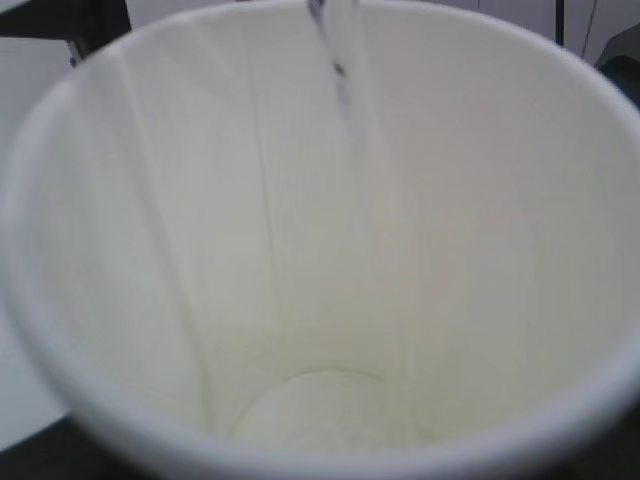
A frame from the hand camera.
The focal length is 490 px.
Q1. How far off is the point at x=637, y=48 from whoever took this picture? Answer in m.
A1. 0.345 meters

